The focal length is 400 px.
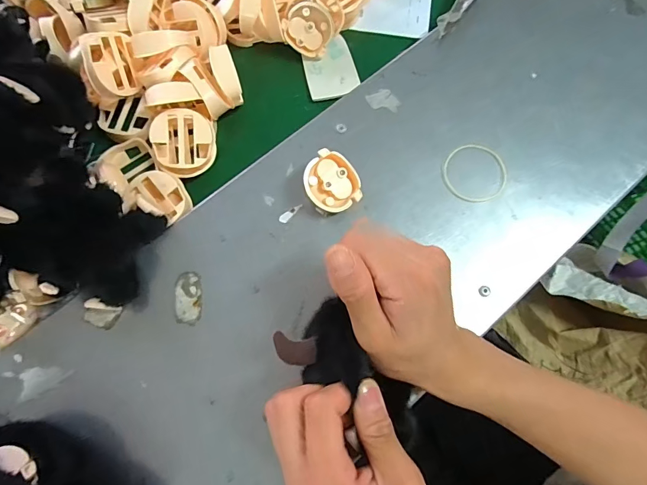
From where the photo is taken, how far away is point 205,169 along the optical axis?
14.72 inches

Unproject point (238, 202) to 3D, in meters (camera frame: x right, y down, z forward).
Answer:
(-0.075, -0.035, 0.354)

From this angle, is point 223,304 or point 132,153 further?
point 132,153

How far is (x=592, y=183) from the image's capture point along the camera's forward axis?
36.3 cm

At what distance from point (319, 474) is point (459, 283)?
18.5cm

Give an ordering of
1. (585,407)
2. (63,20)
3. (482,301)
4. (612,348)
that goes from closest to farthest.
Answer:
(585,407) → (482,301) → (63,20) → (612,348)

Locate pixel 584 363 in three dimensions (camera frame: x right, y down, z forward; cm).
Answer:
(39.5, 18.3, 61.5)

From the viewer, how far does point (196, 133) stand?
364mm

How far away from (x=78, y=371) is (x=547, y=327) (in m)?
0.647

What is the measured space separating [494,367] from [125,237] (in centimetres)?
29.9

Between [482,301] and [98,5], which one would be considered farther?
[98,5]

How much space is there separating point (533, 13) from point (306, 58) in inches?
9.24

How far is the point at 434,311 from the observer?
23.4 cm

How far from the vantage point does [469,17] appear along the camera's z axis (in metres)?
0.399

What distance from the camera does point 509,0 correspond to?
0.411 meters

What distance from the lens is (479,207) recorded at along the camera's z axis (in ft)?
1.159

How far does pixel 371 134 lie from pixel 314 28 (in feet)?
0.426

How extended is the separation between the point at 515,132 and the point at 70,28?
43.2 cm

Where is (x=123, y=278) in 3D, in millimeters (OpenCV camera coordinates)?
(-160, 29, 323)

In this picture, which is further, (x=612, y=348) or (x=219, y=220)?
(x=612, y=348)

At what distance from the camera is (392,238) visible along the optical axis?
0.256m

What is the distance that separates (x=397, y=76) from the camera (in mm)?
387

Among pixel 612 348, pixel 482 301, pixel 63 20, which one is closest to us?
pixel 482 301
